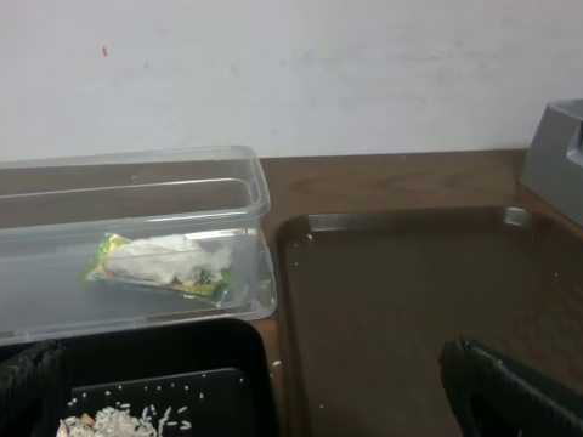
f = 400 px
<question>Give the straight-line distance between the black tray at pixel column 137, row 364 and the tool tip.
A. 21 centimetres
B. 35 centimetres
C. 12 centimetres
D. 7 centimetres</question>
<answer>A</answer>
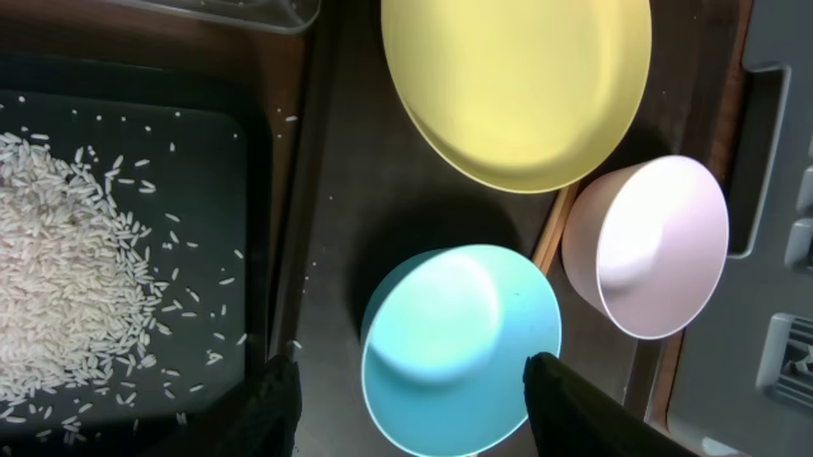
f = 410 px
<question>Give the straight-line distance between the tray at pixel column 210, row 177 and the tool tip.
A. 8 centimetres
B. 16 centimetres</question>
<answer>B</answer>
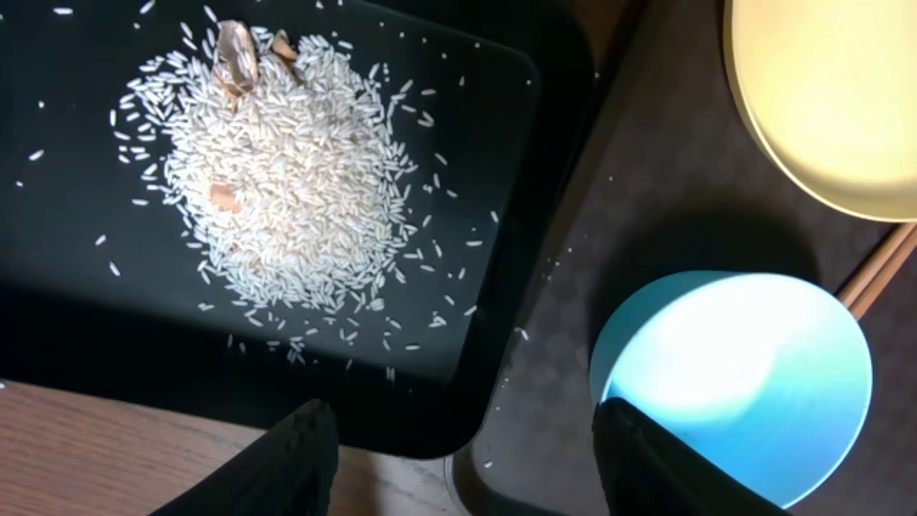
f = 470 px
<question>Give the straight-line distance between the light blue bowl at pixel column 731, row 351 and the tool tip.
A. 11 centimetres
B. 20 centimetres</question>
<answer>B</answer>
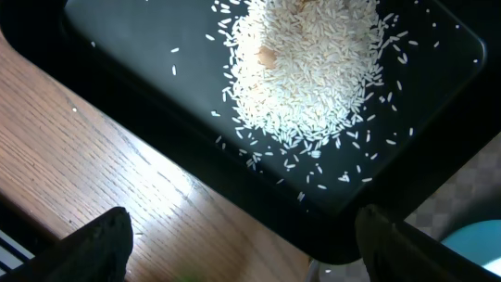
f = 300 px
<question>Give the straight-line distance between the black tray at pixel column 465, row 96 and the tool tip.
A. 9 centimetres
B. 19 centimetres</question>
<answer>B</answer>
